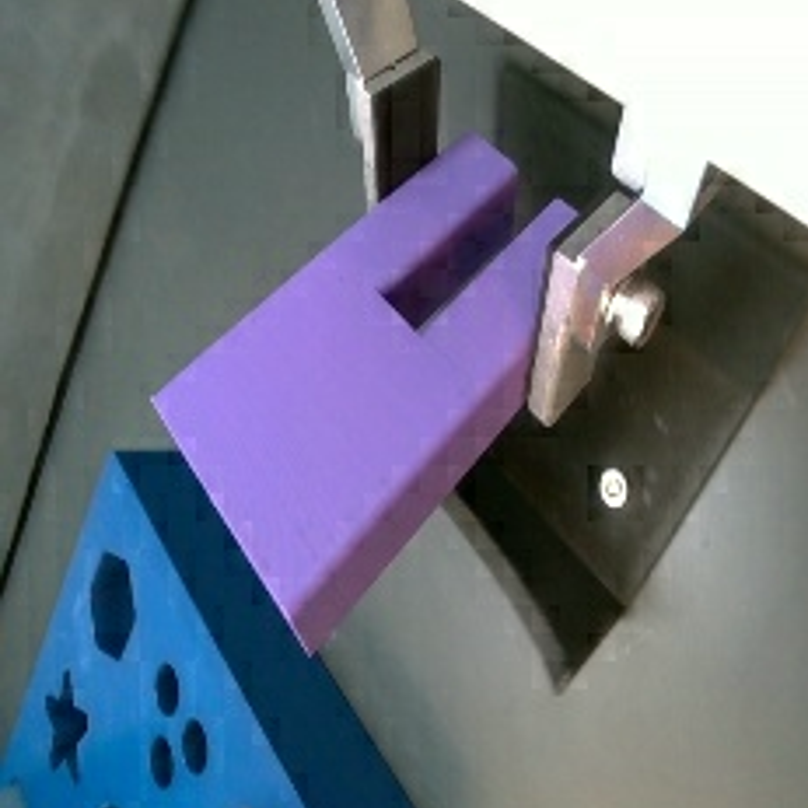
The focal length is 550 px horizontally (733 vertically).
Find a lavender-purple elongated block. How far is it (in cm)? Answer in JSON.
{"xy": [334, 421], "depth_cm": 12.2}
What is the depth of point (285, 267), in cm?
30.1
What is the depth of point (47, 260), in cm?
37.7
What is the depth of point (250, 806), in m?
0.230
